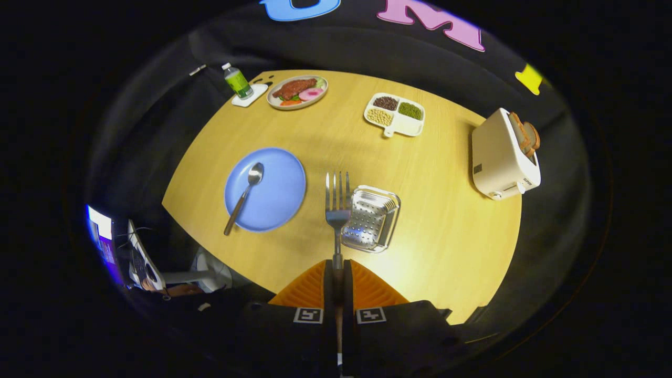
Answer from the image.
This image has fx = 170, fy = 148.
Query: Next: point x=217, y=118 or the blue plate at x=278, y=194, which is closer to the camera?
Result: The blue plate at x=278, y=194
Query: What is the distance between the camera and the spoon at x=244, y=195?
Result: About 347 millimeters
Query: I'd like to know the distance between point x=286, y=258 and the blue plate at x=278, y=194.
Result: About 157 millimeters
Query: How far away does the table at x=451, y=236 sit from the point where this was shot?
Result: About 305 millimeters
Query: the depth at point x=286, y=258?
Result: About 324 millimeters
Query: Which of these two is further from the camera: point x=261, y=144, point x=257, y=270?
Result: Point x=261, y=144
